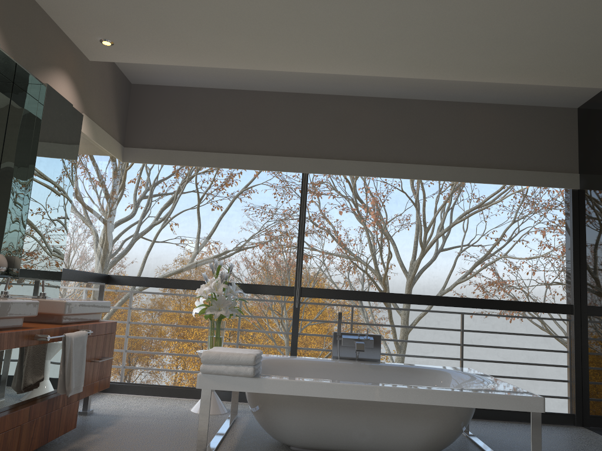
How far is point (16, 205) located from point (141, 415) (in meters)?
1.82

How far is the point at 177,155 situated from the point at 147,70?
0.84 metres

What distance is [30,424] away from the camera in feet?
9.10

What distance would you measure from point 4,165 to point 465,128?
3.98 metres

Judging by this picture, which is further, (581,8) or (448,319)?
(448,319)

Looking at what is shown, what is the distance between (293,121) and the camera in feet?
16.9

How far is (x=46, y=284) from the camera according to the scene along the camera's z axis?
376 centimetres

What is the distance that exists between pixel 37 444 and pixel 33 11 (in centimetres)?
267

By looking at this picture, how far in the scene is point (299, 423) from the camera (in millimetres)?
3179

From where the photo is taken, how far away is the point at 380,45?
12.2 ft

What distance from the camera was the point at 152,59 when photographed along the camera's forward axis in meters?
4.18

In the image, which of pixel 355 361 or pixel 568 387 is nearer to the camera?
pixel 355 361

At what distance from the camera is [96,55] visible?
417 centimetres

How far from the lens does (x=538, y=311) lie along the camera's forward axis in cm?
486

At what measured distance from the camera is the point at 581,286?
15.9ft

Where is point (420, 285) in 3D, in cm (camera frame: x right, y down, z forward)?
(152, 82, 661)

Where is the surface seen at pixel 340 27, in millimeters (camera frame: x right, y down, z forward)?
(264, -1299, 3515)

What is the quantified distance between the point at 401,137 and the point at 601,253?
2055 mm

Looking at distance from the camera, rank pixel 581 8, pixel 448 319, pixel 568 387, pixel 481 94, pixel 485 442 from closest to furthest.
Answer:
pixel 581 8
pixel 485 442
pixel 481 94
pixel 448 319
pixel 568 387

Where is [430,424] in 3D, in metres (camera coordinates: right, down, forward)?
(0.78, 1.23, 3.14)

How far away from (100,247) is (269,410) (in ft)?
46.3

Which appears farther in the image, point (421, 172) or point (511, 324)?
point (511, 324)

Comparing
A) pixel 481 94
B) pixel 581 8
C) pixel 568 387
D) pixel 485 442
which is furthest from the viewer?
pixel 568 387
